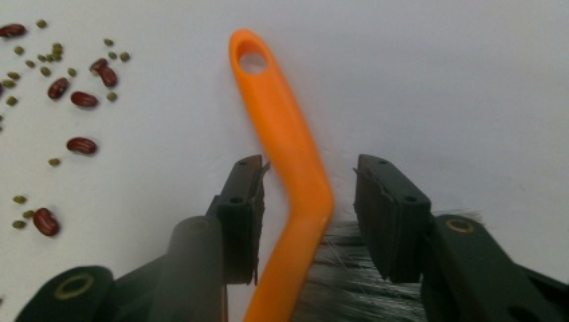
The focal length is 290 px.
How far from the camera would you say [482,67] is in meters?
0.16

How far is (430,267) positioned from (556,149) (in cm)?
12.4

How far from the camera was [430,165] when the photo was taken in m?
0.14

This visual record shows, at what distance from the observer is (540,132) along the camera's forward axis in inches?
5.53

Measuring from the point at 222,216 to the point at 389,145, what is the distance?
0.336ft

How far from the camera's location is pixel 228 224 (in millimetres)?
71

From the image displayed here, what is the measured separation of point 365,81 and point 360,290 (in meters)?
0.11

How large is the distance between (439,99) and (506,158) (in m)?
0.04

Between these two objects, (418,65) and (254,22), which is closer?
(418,65)

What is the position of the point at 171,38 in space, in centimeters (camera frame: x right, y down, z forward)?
(-7.1, -7.7, 18.3)

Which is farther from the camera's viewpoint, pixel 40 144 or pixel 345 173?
pixel 40 144

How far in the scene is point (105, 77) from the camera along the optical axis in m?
0.17

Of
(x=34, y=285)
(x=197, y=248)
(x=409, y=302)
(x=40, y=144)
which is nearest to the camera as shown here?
(x=197, y=248)

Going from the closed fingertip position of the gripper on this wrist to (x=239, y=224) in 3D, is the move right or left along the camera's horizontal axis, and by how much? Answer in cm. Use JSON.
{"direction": "left", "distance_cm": 2.0}

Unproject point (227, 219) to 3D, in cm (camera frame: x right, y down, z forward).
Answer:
(-1.4, 1.4, 7.1)

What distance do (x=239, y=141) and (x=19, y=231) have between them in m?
0.12

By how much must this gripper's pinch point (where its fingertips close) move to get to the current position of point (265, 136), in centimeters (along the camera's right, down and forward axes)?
(-1.8, -1.8, 2.2)

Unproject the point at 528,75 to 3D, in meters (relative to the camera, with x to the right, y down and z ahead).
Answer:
(0.128, -0.044, 0.152)

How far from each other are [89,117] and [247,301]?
0.442 ft

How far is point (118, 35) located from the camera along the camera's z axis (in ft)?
0.62

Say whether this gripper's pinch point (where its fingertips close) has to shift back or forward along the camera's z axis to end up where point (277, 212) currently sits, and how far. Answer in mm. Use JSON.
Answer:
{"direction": "forward", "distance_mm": 25}

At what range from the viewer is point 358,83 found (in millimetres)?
160

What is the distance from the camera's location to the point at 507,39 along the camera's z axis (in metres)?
0.16

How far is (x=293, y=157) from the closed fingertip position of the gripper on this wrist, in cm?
1.1

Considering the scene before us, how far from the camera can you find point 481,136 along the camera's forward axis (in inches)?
5.60

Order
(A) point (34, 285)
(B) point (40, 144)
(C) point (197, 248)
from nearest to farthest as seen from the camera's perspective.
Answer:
(C) point (197, 248) → (A) point (34, 285) → (B) point (40, 144)

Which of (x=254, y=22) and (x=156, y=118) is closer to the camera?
(x=156, y=118)
